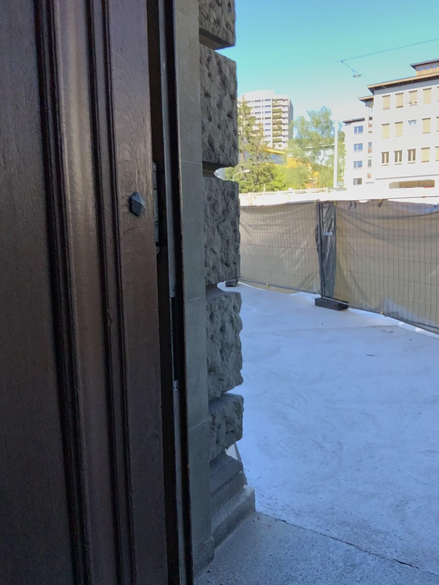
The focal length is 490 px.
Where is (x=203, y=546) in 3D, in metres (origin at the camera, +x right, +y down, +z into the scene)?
(-0.07, 1.05, 2.01)

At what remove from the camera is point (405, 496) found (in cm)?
260

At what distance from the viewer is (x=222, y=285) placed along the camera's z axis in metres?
2.14

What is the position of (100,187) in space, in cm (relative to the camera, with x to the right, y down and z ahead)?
(-29, -25, 117)

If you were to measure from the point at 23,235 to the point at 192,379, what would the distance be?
1.00 meters

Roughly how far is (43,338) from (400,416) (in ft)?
11.1

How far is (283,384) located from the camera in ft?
15.4

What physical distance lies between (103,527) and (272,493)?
5.10ft

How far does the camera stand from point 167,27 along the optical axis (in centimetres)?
132

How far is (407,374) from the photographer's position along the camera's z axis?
4.89 metres

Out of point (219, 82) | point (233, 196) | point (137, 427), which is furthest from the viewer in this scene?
point (233, 196)

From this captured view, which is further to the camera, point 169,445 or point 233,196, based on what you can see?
point 233,196

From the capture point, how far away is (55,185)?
104 cm

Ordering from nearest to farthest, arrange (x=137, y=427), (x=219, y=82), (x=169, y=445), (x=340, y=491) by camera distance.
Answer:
(x=137, y=427)
(x=169, y=445)
(x=219, y=82)
(x=340, y=491)

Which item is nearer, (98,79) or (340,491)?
(98,79)

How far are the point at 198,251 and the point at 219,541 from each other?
51.0 inches

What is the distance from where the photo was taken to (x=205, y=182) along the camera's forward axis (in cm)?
204

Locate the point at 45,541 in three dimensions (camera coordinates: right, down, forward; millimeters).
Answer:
(-389, 559, 1094)

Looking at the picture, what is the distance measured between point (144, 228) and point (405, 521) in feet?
6.49

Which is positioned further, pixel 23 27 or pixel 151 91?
pixel 151 91

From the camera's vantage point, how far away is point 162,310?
1418mm

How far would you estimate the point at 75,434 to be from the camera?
112 cm

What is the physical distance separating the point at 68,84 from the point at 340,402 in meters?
3.62
